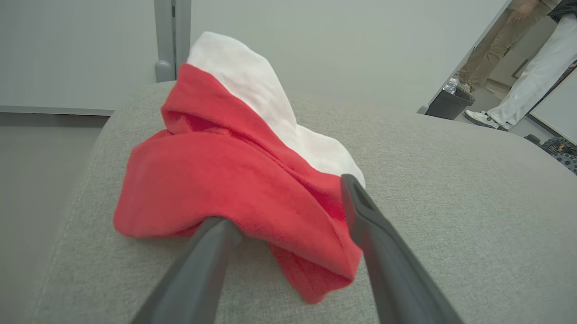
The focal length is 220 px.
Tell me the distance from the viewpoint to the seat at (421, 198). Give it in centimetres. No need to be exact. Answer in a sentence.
The camera is separated from the seat at (421, 198) by 25 cm.
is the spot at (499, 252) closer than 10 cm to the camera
No.
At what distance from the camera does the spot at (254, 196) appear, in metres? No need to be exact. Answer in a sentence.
The z-distance from the camera to the spot at (254, 196) is 0.09 m.
